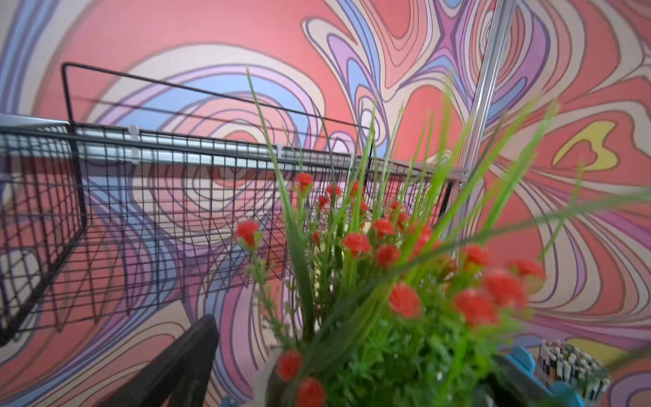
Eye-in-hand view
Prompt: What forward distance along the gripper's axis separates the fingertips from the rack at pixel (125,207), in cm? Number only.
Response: 17.1

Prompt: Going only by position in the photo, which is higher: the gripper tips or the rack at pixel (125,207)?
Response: the rack at pixel (125,207)

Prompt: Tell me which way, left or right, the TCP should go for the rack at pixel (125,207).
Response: left

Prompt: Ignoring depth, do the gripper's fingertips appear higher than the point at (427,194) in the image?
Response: no

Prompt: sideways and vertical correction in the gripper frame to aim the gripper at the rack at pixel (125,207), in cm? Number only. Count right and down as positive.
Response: [-23.4, 3.8]

